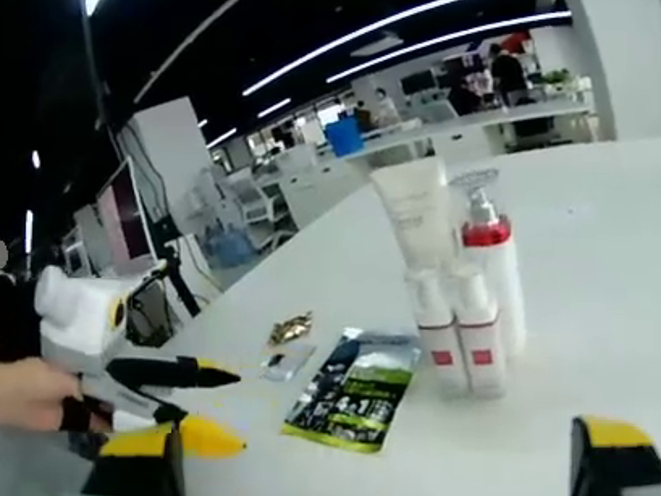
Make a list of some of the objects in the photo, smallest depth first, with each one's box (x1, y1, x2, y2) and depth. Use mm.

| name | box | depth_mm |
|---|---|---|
| small white bottle | [454, 263, 507, 399] | 218 |
| small white bottle | [407, 268, 469, 396] | 230 |
| white squeeze tube | [370, 157, 454, 268] | 250 |
| gold wrapped candy | [268, 312, 312, 346] | 471 |
| computer monitor | [97, 162, 157, 275] | 628 |
| blue bin | [325, 116, 364, 157] | 2835 |
| office chair | [226, 171, 296, 254] | 3502 |
| blue plastic bag | [204, 225, 257, 268] | 3553 |
| computer monitor | [443, 55, 467, 79] | 4088 |
| computer monitor | [401, 69, 436, 97] | 4721 |

